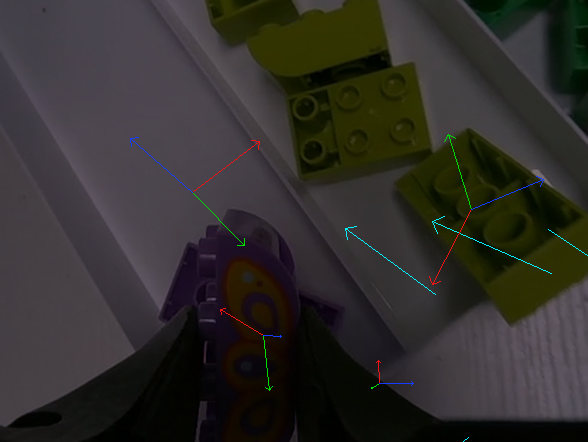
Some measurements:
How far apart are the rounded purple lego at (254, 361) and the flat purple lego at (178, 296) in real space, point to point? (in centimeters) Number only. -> 9
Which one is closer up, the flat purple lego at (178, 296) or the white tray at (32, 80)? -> flat purple lego
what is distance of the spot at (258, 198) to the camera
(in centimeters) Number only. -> 22
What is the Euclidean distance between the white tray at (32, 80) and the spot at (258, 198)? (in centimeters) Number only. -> 13
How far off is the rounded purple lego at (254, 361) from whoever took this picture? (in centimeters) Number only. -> 13
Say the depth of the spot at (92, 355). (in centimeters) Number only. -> 24
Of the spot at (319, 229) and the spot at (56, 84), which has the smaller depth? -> spot at (319, 229)
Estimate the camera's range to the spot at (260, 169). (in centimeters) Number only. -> 23
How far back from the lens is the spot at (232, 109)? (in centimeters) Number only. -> 23
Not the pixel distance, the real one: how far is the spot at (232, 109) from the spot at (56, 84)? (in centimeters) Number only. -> 9
